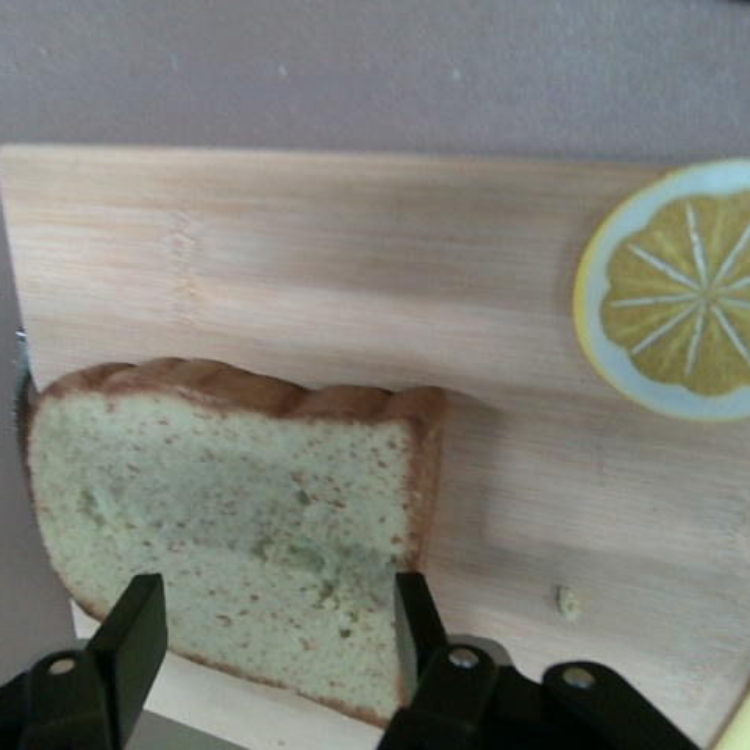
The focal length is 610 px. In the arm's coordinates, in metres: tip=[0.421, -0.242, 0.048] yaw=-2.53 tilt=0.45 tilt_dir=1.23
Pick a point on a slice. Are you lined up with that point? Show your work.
Slice: at (275, 499)
Going straight down, the gripper lands at: (307, 551)
Error right in the image ≈ -0.010 m
Error up in the image ≈ 0.017 m
Image right, in the arm's axes = (cos(yaw), sin(yaw)) = (cos(-2.53), sin(-2.53)) = (-0.819, -0.574)
Image up, in the arm's axes = (-sin(yaw), cos(yaw)) = (0.574, -0.819)
Move = error right * image right + error up * image up = -0.010 * (-0.819, -0.574) + 0.017 * (0.574, -0.819) = (0.018, -0.008) m
Target = tip + move = (0.421, -0.242) + (0.018, -0.008) = (0.439, -0.250) m
Distance to move = sqrt(0.018^2 + (-0.008)^2) = 0.01970 m
Lined up (within 0.02 m)? 0.01970 < 0.02, so yes
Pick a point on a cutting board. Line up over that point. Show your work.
Cutting board: at (313, 269)
Going straight down, the gripper lands at: (307, 551)
Error right in the image ≈ -0.004 m
Error up in the image ≈ 0.082 m
Image right, in the arm's axes = (cos(yaw), sin(yaw)) = (cos(-2.53), sin(-2.53)) = (-0.819, -0.574)
Image up, in the arm's axes = (-sin(yaw), cos(yaw)) = (0.574, -0.819)
Move = error right * image right + error up * image up = -0.004 * (-0.819, -0.574) + 0.082 * (0.574, -0.819) = (0.050, -0.065) m
Target = tip + move = (0.421, -0.242) + (0.050, -0.065) = (0.471, -0.307) m
Distance to move = sqrt(0.050^2 + (-0.065)^2) = 0.082 m
Lined up before the move (within 0.02 m)? 0.082 >= 0.02, so no
